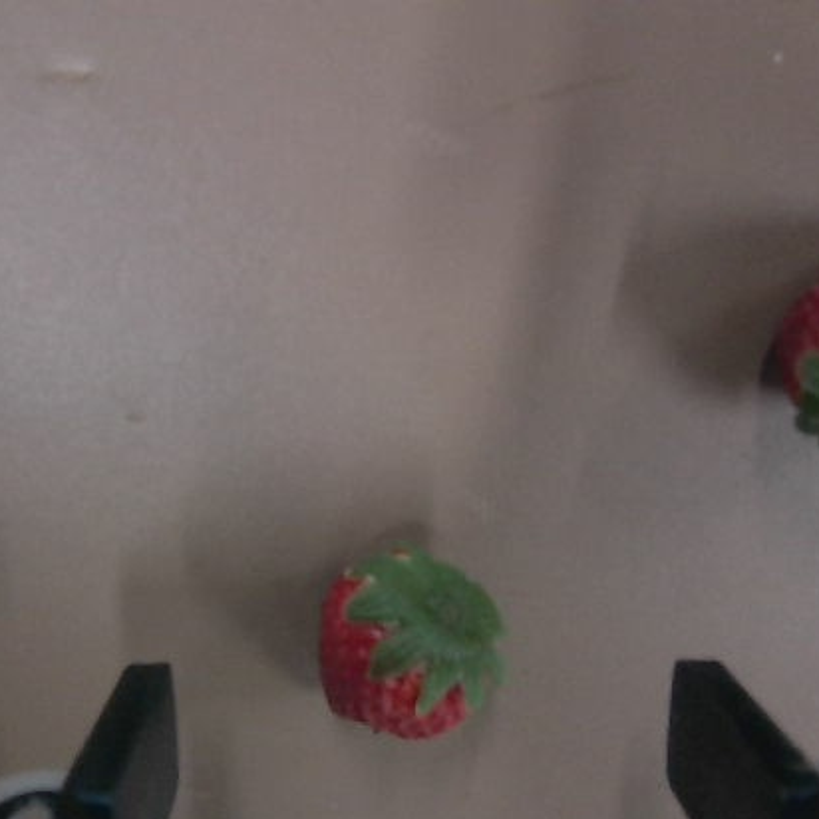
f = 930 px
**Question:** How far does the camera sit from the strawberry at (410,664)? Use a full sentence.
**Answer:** Seen from the camera, the strawberry at (410,664) lies at a depth of 0.151 m.

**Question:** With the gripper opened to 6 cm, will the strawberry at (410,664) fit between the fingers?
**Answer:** yep

